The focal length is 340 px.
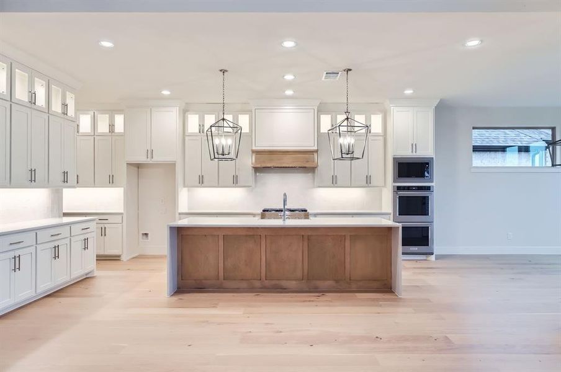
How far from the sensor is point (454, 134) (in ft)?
21.0

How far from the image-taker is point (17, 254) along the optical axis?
3.43 meters

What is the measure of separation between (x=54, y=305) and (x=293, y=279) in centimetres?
265

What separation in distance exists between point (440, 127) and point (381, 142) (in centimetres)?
127

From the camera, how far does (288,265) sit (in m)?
4.17

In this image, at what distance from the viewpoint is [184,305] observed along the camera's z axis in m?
3.62

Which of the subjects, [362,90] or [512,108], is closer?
[362,90]

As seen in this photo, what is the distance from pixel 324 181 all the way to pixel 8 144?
4451 millimetres

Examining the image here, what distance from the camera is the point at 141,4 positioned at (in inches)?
112

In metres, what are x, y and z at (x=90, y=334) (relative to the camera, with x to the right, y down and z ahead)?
(-1.64, 1.28, 2.92)

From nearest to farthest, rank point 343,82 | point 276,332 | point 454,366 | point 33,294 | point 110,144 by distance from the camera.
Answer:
point 454,366
point 276,332
point 33,294
point 343,82
point 110,144

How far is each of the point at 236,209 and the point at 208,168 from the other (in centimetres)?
95

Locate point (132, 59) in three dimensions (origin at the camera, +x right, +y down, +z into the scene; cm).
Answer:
(-175, -149, 400)

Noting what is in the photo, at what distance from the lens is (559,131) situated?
6398 millimetres

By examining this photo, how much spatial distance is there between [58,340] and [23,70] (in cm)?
303

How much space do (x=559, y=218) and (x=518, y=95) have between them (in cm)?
258

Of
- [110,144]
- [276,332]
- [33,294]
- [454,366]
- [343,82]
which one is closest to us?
[454,366]

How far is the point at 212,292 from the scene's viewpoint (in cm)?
410

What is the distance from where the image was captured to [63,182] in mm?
4570

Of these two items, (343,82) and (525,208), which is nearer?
(343,82)

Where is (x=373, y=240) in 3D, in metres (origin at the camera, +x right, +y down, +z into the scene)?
(1.14, 0.67, 4.17)

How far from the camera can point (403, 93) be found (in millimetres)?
5520
